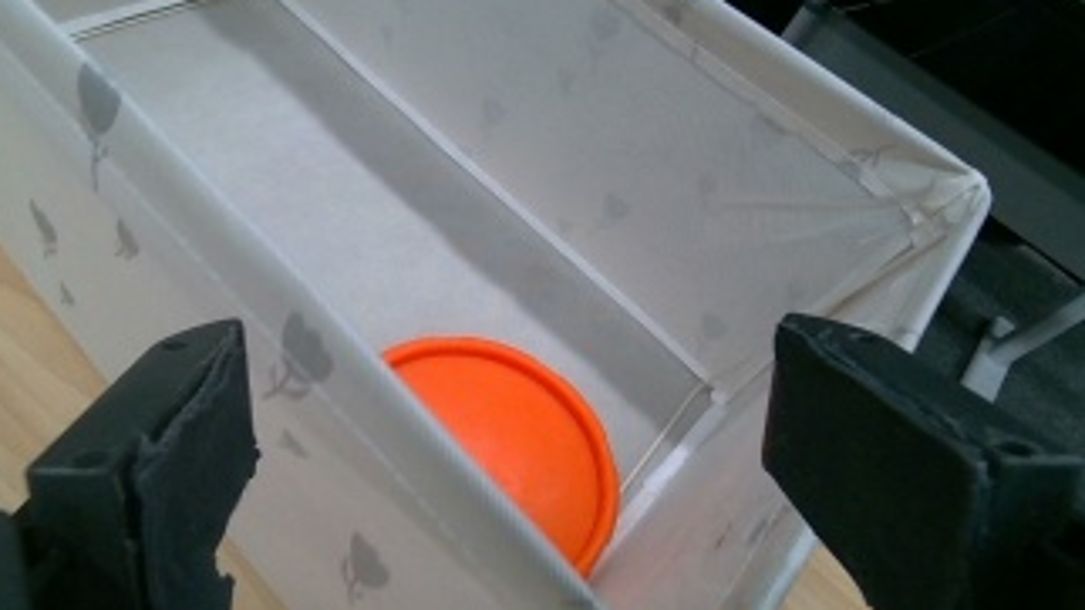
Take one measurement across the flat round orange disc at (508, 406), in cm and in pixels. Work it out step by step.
Actual span ≈ 12.6 cm
Edge pixels: (445, 338), (614, 521)
Span in pixels = √((614 - 445)² + (521 - 338)²) = 249 px
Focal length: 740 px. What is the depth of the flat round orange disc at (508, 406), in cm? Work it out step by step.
Distance from the camera = focal length × actual span / span in pixels = 740 × 12.6 / 249 = 37.4 cm
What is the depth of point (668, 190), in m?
0.416
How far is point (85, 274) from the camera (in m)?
0.279
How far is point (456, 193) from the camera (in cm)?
48.5
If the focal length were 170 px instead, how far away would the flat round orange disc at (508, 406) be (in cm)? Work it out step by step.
Distance from the camera = focal length × actual span / span in pixels = 170 × 12.6 / 249 = 8.6 cm
